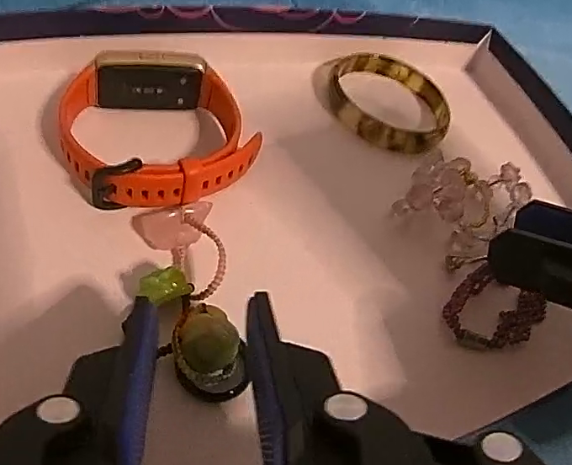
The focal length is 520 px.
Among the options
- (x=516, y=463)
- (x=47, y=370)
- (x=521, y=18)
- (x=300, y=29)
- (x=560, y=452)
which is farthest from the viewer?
(x=521, y=18)

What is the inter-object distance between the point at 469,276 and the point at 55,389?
14.3 cm

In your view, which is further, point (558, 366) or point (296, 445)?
point (558, 366)

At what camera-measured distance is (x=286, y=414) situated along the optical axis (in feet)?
0.28

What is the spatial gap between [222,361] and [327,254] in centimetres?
5.9

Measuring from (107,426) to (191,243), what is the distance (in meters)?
0.09

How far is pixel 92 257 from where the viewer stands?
15.2 cm

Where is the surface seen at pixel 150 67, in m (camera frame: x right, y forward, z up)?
(-0.049, 0.181, 0.061)

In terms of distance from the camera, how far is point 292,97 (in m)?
0.22

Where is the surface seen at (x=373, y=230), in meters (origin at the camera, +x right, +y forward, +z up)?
(0.032, 0.189, 0.000)

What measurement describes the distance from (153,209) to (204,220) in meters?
0.02

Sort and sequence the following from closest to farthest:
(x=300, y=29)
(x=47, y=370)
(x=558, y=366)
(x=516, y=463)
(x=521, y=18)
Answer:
1. (x=516, y=463)
2. (x=47, y=370)
3. (x=558, y=366)
4. (x=300, y=29)
5. (x=521, y=18)

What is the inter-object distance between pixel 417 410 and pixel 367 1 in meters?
0.26

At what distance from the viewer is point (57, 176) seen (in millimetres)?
166

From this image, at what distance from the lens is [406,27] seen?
0.25 meters

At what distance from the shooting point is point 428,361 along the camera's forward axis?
0.16 m

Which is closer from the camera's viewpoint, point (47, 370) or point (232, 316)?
point (47, 370)

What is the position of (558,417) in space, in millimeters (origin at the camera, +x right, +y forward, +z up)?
(100, 161, -68)

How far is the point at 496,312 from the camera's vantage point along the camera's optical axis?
18.0cm

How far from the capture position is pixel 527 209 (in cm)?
17.2

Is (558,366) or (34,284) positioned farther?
(558,366)

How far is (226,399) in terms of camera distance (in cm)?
13.7
